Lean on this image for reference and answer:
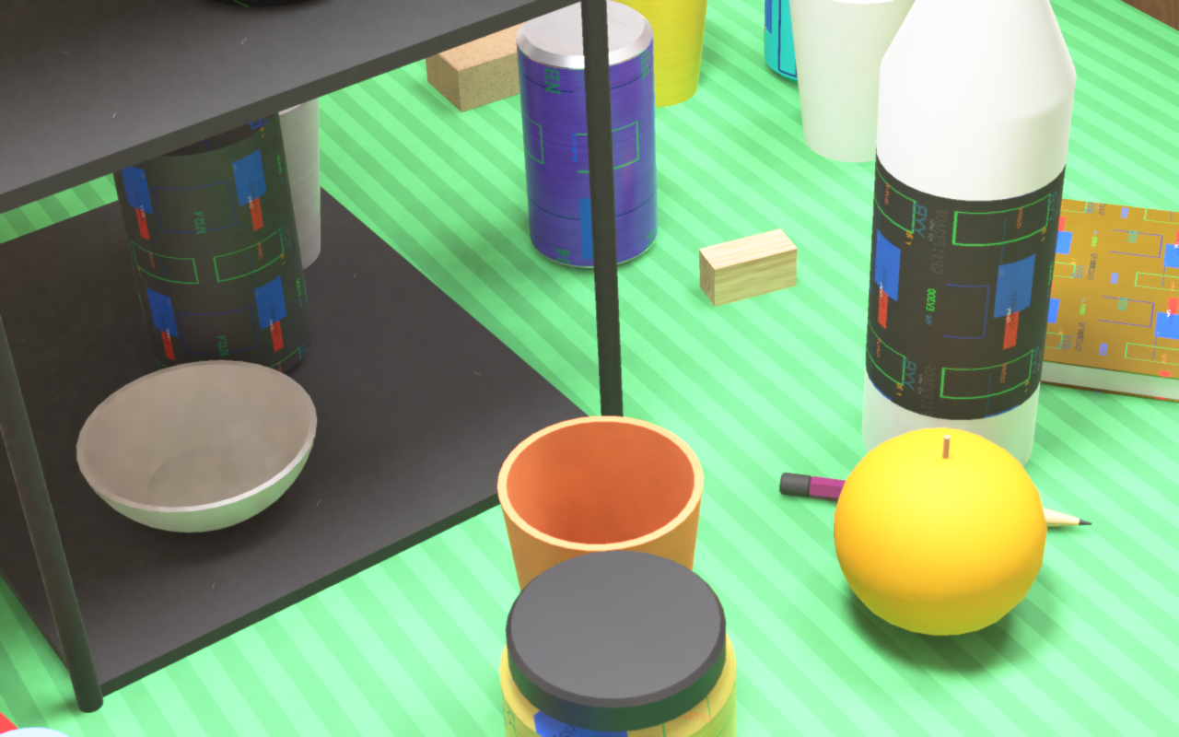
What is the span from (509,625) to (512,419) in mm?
274

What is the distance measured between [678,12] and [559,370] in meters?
0.254

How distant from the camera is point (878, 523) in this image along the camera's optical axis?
781mm

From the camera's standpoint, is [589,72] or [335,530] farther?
[335,530]

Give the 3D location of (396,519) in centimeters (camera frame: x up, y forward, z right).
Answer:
(-6.5, 87.8, -8.3)

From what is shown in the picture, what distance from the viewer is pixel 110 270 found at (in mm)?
1038

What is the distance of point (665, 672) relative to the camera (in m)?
0.641

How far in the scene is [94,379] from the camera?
3.169ft

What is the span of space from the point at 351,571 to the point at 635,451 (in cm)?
16.0

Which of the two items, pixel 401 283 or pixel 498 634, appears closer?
pixel 498 634

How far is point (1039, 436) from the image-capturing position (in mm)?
915

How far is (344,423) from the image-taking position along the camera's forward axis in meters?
0.932

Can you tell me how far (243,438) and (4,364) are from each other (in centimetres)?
22.1

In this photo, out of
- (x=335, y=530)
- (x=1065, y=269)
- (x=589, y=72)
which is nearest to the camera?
(x=589, y=72)

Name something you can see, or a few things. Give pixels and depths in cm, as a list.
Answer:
- jar (218, 251): 89.9 cm
- can (566, 136): 98.3 cm

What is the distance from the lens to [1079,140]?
1.112m

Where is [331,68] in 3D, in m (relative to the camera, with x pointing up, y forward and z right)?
(0.107, 0.732, -0.093)

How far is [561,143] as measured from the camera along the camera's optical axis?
3.235 feet
